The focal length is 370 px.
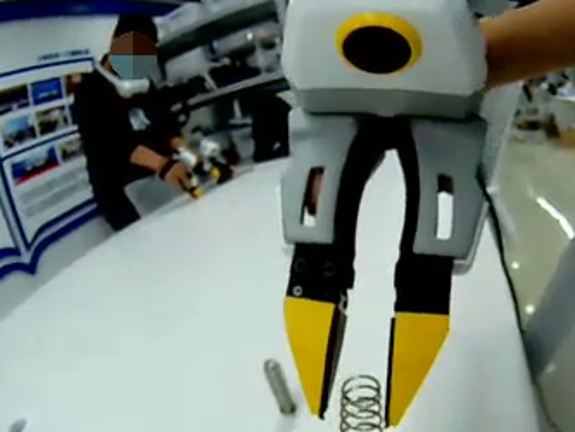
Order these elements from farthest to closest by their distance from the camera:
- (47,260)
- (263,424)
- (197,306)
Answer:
(47,260), (197,306), (263,424)

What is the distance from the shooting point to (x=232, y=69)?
2.407 meters

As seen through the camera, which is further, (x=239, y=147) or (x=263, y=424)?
(x=239, y=147)

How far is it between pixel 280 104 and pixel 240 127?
49.0cm

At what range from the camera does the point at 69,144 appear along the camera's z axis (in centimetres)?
221.3

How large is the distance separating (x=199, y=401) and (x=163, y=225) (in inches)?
34.98

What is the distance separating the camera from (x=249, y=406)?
31.5 cm

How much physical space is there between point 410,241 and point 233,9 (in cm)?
255.1

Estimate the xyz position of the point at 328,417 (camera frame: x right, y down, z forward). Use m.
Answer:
(0.032, 0.171, 0.279)

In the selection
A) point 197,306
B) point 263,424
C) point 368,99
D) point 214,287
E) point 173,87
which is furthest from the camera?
point 173,87

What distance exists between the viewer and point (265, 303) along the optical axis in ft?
1.643

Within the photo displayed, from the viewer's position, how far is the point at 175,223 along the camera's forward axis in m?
1.129

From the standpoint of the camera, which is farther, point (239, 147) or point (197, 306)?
point (239, 147)

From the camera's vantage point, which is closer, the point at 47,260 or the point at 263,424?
the point at 263,424

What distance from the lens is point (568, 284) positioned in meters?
0.255

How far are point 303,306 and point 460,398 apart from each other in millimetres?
214

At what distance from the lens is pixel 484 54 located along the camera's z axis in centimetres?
11.5

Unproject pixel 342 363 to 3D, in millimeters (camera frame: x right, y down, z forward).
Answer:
(53, 147, 342)

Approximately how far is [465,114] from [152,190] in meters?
1.511

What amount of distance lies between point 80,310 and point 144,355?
0.329 m

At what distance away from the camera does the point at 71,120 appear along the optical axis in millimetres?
2223

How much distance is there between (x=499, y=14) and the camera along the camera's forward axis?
0.108m

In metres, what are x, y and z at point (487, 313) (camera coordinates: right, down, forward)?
(0.218, 0.102, 0.347)
